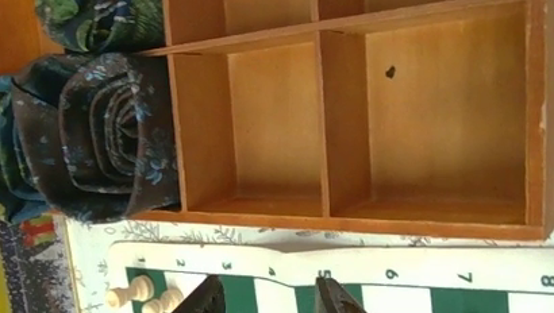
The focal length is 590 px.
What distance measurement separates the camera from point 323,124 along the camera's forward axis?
25.4cm

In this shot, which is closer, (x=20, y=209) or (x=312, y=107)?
(x=312, y=107)

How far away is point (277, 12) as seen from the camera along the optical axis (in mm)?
313

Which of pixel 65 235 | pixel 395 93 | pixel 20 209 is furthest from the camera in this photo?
pixel 65 235

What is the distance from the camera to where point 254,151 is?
0.33 metres

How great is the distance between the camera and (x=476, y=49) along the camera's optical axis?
0.855 feet

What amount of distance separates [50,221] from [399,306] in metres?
0.27

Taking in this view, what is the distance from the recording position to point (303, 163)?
0.31 m

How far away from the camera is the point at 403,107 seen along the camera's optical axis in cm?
28.1

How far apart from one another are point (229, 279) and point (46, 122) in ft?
0.46

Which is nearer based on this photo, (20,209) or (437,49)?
(437,49)

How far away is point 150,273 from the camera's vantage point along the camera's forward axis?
0.39m

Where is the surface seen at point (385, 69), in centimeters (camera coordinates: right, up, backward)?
(5.2, 4.1, -28.4)

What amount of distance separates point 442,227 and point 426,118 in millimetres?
65

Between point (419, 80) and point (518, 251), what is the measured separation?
3.54 inches

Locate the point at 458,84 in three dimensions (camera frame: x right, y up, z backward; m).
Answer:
(0.081, 0.032, -0.266)

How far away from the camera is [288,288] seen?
1.058 ft

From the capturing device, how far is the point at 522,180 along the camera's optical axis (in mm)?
254

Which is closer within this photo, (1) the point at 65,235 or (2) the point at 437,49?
(2) the point at 437,49

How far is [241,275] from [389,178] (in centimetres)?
11.6

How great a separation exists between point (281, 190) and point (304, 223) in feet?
0.20

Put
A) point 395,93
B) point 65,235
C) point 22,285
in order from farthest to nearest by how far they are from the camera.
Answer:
point 65,235
point 22,285
point 395,93

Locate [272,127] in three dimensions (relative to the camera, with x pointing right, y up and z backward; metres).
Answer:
(-0.003, 0.015, -0.323)
